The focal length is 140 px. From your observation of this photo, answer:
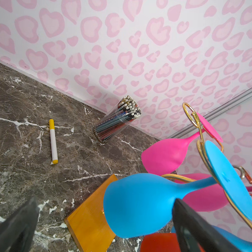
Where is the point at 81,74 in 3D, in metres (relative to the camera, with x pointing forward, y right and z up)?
(0.548, -0.181, 0.193)

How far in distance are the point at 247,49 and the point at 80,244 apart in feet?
2.820

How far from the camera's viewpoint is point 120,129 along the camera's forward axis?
1.738 feet

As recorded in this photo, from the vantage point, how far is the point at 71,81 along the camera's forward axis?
1.833 ft

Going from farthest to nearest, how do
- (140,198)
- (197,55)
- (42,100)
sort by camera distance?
(197,55), (42,100), (140,198)

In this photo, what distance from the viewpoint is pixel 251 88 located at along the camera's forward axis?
0.821 metres

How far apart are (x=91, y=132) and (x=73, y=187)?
21.3 centimetres

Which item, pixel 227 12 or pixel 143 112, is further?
pixel 143 112

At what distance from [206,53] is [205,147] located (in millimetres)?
592

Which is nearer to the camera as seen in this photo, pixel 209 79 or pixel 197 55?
pixel 197 55

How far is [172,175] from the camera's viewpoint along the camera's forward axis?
29.7 cm

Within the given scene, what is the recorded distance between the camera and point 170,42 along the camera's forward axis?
0.550m

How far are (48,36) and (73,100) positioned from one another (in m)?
0.226

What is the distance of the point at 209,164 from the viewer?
15.4 cm

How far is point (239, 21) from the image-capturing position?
56.0 centimetres

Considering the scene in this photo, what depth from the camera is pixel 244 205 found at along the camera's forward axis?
15.0 centimetres

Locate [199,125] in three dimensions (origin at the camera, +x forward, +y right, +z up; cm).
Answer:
(28.1, 12.9, 0.1)

